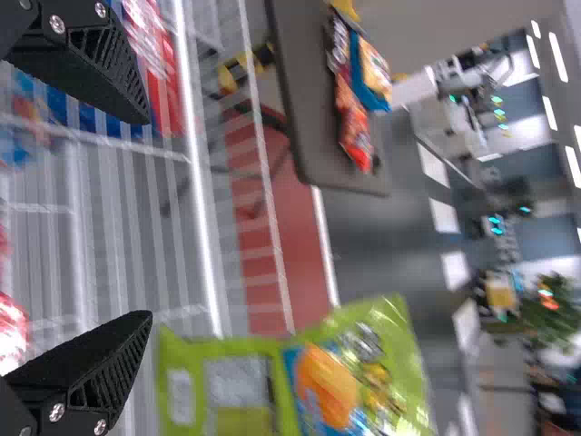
Can you estimate how far the surface at [275, 26] is from the surface at [148, 20], in m?
0.705 meters

Please tell me the depth of the surface at [116, 341] as seen from the camera. [m]
0.128 meters

Give me the depth of the surface at [305, 354]. [m]
0.264 meters

how about the surface at [384, 105], is it farther than 2 meters from the camera
no

What's the depth to the surface at [275, 26], in m?
1.021 meters

